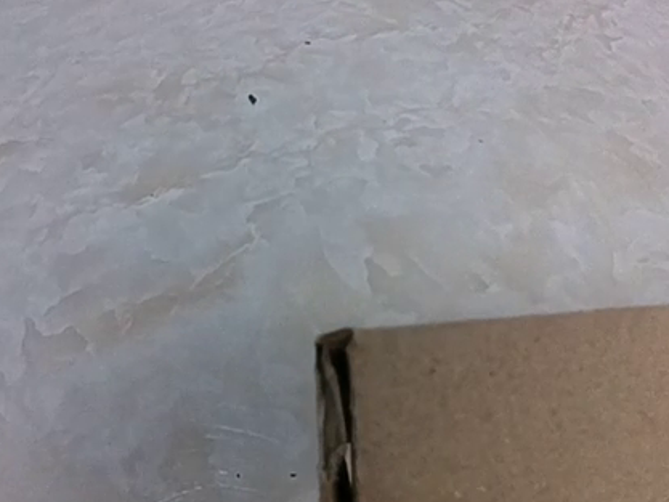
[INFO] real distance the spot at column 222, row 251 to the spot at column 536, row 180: 122 millimeters
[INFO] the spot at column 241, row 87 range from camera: 238 millimeters
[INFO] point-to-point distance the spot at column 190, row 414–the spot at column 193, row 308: 34 millimeters
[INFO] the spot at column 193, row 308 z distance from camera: 166 millimeters
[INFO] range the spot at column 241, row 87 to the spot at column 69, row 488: 175 millimeters
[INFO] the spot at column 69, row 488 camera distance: 128 millimeters
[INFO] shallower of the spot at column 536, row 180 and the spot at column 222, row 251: the spot at column 222, row 251
